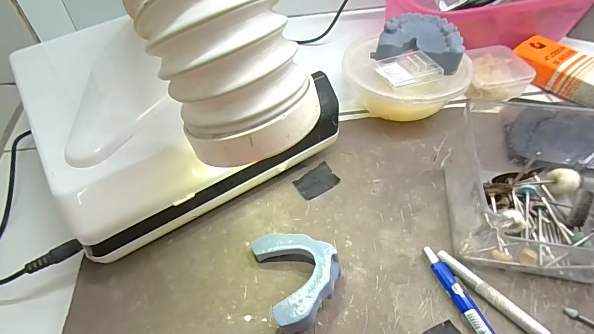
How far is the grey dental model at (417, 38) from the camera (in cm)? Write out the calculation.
Edge pixels: (381, 32), (465, 50)
Real size ≈ 7.1 cm
Size in pixels = sqrt((465 - 381)^2 + (50 - 32)^2) = 86 px
Focal length ≈ 360 px
Distance = focal length * real size / size in pixels = 360 * 7.1 / 86 = 29.7 cm
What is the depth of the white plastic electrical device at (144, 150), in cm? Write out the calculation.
Edge pixels: (58, 207), (325, 74)
Real size ≈ 23.5 cm
Size in pixels = sqrt((325 - 58)^2 + (207 - 74)^2) = 298 px
Distance = focal length * real size / size in pixels = 360 * 23.5 / 298 = 28.4 cm
